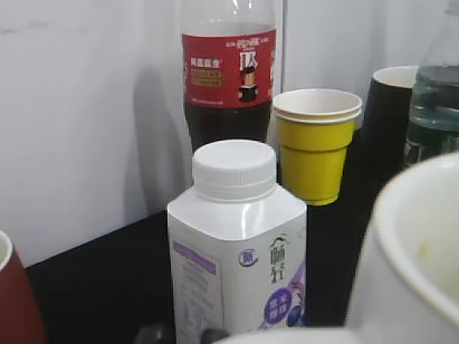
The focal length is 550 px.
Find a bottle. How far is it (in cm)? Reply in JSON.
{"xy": [227, 9], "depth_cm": 34.0}
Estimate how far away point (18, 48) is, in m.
0.351
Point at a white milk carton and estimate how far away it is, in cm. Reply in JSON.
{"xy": [236, 225], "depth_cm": 24.9}
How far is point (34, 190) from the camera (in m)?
0.389
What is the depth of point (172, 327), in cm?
32.6
